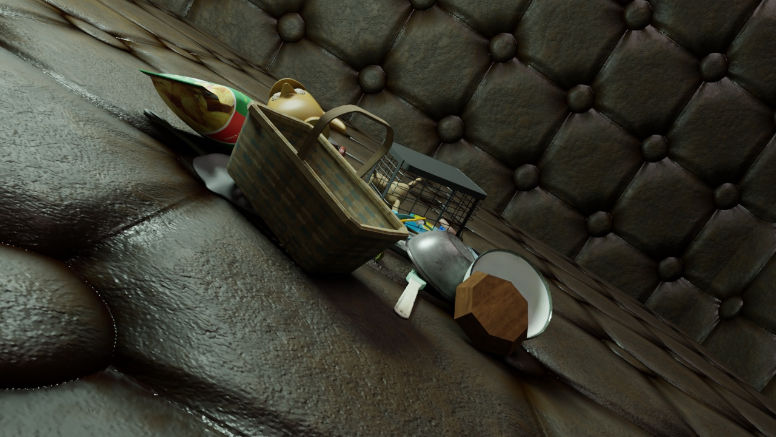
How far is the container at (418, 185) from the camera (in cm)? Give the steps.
Edges: (371, 170), (474, 213)
True span ≈ 23.9 cm
Span in the image = √((474 - 371)² + (213 - 170)²) = 112 px
Focal length ≈ 560 px
Depth = focal length · true span / span in the image = 560 · 23.9 / 112 = 119.5 cm
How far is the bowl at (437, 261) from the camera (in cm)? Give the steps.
Edges: (411, 236), (462, 281)
True span ≈ 11.7 cm
Span in the image = √((462 - 411)² + (281 - 236)²) = 68 px
Depth = focal length · true span / span in the image = 560 · 11.7 / 68 = 96.4 cm
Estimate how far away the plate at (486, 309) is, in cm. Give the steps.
Edges: (491, 275), (491, 354)
True span ≈ 11.6 cm
Span in the image = 354 - 275 = 79 px
Depth = focal length · true span / span in the image = 560 · 11.6 / 79 = 82.2 cm
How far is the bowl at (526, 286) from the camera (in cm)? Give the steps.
Edges: (479, 255), (550, 321)
True span ≈ 15.7 cm
Span in the image = √((550 - 479)² + (321 - 255)²) = 97 px
Depth = focal length · true span / span in the image = 560 · 15.7 / 97 = 90.6 cm
